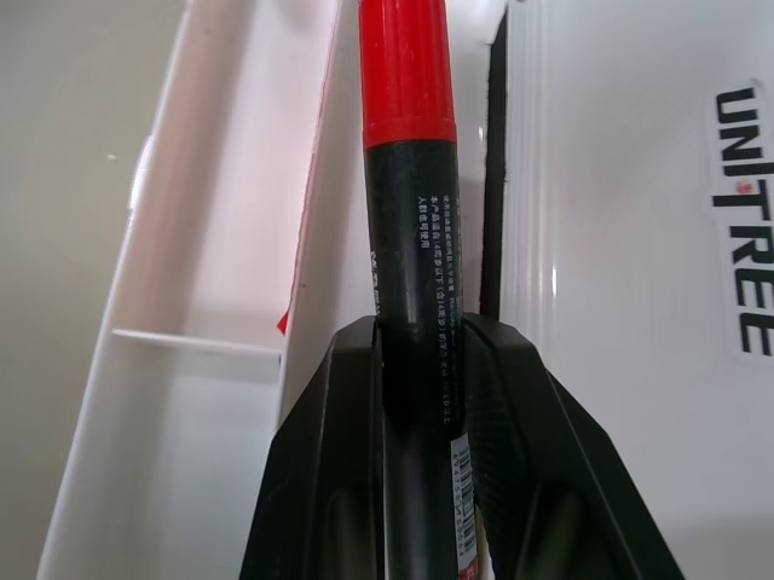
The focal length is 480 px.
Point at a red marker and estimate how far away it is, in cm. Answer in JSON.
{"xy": [411, 243], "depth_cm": 9.1}
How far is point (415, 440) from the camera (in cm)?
9.1
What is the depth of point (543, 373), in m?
0.073
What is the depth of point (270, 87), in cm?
13.4
